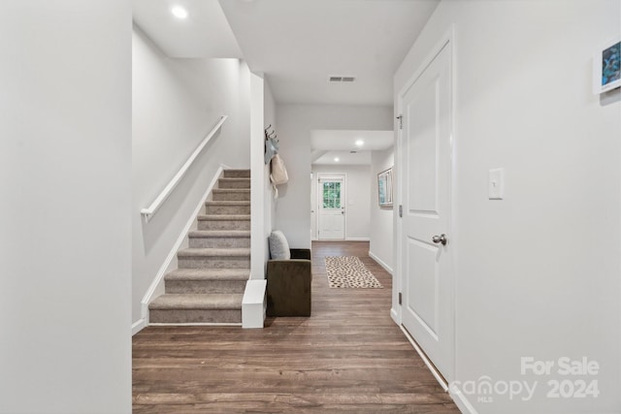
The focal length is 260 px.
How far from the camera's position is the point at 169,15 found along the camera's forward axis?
6.74 ft

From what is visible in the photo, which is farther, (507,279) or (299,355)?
(299,355)

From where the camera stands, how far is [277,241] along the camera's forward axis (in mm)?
2750

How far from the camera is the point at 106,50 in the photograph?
2.63 ft

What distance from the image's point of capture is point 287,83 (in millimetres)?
2918

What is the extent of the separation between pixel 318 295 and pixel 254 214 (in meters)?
1.36

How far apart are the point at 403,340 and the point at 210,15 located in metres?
2.97

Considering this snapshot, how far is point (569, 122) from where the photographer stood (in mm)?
844

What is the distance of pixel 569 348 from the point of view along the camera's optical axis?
0.86 metres

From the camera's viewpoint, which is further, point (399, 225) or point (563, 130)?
point (399, 225)

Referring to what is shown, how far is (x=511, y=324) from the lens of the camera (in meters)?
1.09

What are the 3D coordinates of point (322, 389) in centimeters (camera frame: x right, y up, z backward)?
(7, -110, -159)

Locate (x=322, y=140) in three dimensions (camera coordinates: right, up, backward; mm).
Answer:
(197, 1085, -4289)

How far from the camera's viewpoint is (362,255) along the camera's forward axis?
5871mm

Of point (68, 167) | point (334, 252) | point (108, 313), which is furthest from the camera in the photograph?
point (334, 252)

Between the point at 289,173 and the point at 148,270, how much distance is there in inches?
75.5

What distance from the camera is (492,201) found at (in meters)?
1.20

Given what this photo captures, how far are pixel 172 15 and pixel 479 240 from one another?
2628 mm

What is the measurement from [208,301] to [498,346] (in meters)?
2.20

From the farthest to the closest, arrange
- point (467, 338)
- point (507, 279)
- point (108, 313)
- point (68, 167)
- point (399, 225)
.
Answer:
point (399, 225) > point (467, 338) > point (507, 279) > point (108, 313) > point (68, 167)

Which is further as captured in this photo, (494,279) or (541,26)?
(494,279)

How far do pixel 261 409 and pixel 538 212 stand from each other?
161 centimetres

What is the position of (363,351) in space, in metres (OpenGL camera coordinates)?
(0.40, -1.09, -1.99)
